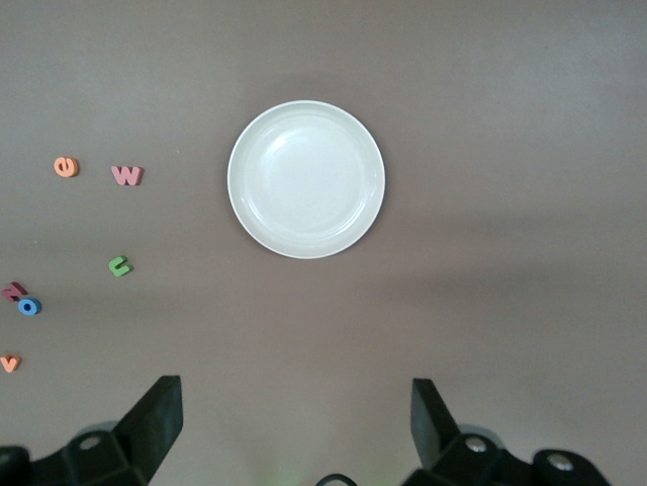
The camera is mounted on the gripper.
Prompt: I want to know how far the beige plate at column 306, row 178 is from the camera. Give it in centimetres.
Response: roughly 51.3 cm

Prompt: Could you estimate how far point column 261, row 92 is from the camera (centimetres)?
Response: roughly 49.0 cm

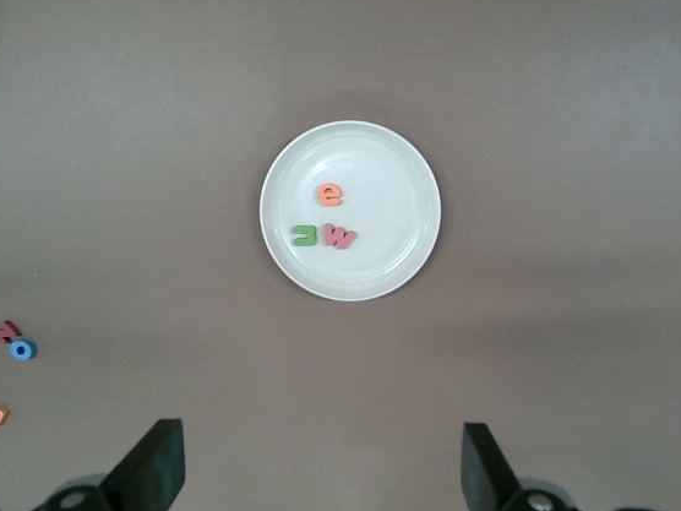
Prompt: I want to know how far the beige plate at column 392, row 162 is from the camera. Give it in centimetres.
Response: roughly 52.3 cm

Prompt: Could you estimate how far point column 163, row 204 is from the camera (centimetres)?
Response: roughly 55.4 cm

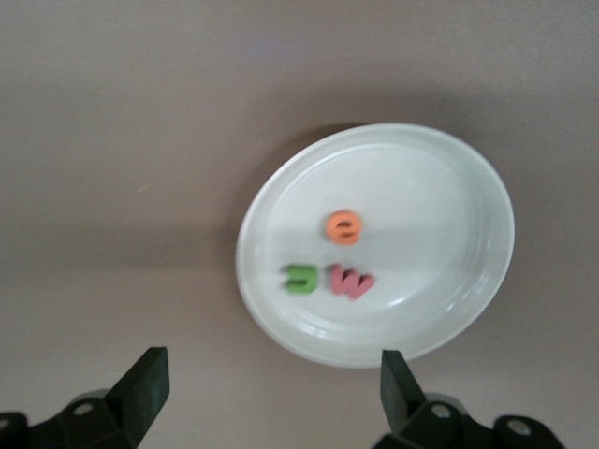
Prompt: I want to know how far point column 419, row 83 is from the camera. Give it in centimetres.
Response: roughly 23.5 cm

Prompt: Could you estimate how far the beige plate at column 448, row 167 is from the camera (centimetres)?
Response: roughly 24.4 cm

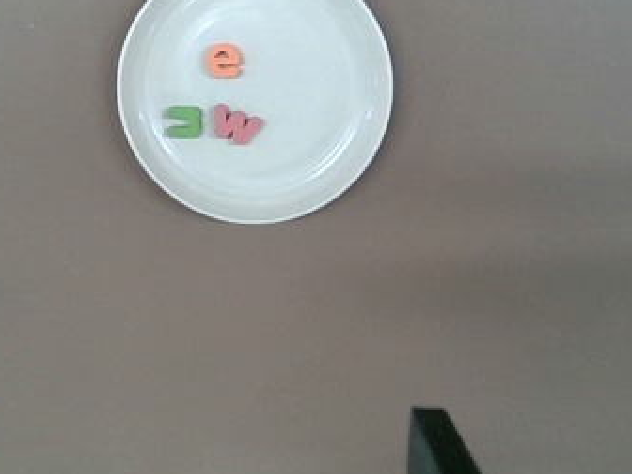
Prompt: I want to know how far point column 158, row 102 is from the camera. Give it in centimetres.
Response: roughly 52.9 cm

Prompt: Could you estimate how far point column 565, row 433 is from the camera (centimetres)?
Response: roughly 64.2 cm

